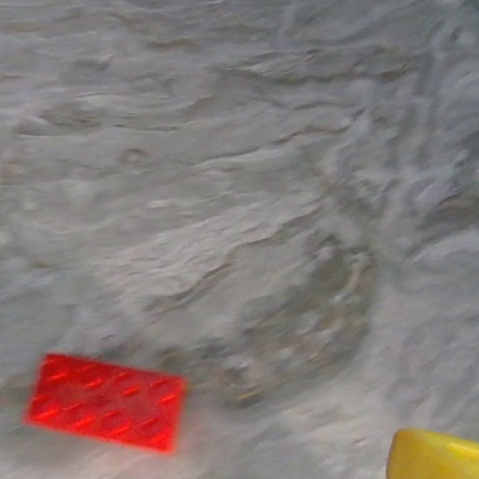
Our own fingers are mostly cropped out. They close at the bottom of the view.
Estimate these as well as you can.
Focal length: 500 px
how much to nudge the hand left or right for the red block at (84, 397)
Answer in inches.
My estimate is 1.5 inches to the left.
I'd like the distance from the camera to the red block at (84, 397). Answer in inches.
Roughly 8.3 inches from the viewpoint.
